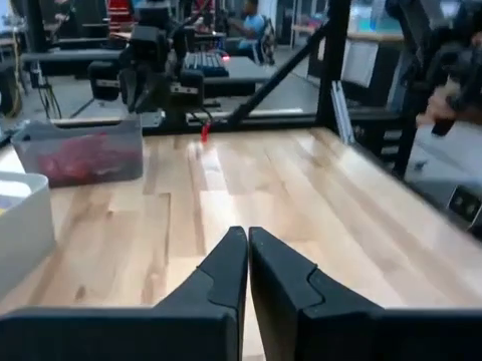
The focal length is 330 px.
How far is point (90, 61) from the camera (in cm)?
102.6
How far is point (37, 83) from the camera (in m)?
1.06
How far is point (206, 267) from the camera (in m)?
0.07
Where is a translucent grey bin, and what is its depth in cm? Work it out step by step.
Position in the image: (123, 165)
Edges: (18, 157), (141, 147)
Span in pixels = sqrt((141 - 18)**2 + (157 - 147)**2) = 123 px
True span ~ 18.2 cm
Distance = focal length * true span / span in pixels = 330 * 18.2 / 123 = 48.8 cm
